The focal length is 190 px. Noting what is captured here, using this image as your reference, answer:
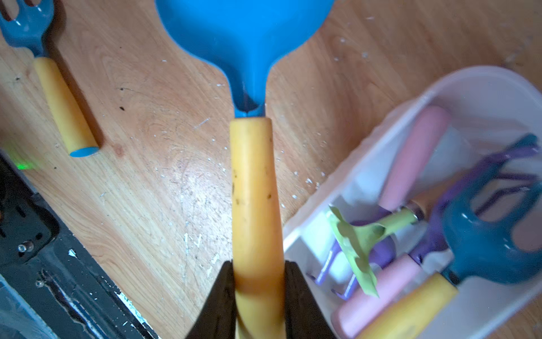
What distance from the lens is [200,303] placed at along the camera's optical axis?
0.781 feet

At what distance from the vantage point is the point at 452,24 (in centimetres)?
18.8

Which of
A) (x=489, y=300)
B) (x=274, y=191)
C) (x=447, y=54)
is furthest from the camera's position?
(x=447, y=54)

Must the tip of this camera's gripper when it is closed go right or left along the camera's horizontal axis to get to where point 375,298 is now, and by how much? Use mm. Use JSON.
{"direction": "right", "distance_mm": 104}

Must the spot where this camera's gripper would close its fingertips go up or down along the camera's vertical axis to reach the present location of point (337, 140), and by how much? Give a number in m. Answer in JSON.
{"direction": "up", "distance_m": 0.077}

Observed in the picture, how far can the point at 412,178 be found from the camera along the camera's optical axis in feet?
0.602

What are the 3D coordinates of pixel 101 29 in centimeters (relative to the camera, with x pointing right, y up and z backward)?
(-18.1, 14.1, -20.9)

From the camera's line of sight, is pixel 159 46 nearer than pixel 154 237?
Yes

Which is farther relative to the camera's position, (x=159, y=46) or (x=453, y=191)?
(x=159, y=46)

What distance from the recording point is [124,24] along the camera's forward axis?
0.678 ft

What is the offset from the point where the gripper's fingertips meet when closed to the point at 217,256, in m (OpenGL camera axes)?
(-0.059, -0.050, -0.134)

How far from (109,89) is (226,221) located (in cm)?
19.3

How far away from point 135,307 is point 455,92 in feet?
1.337

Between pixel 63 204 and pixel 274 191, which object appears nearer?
pixel 274 191

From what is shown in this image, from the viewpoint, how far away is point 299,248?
0.220 m

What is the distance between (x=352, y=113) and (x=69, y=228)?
36.8 centimetres

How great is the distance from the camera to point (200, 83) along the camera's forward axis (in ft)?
0.684

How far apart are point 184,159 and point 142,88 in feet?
0.285

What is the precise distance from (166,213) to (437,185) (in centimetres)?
30.2

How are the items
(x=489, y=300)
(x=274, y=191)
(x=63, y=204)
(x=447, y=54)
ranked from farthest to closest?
(x=63, y=204)
(x=447, y=54)
(x=489, y=300)
(x=274, y=191)

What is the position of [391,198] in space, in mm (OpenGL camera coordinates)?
(124, -29, -188)

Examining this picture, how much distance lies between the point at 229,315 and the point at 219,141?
0.574 feet

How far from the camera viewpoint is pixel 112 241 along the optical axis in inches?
9.31

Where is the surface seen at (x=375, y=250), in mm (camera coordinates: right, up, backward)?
(108, -77, -188)

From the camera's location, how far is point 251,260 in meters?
0.067

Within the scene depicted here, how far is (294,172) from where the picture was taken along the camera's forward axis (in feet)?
0.697

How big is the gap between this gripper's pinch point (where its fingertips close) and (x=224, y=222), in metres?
0.139
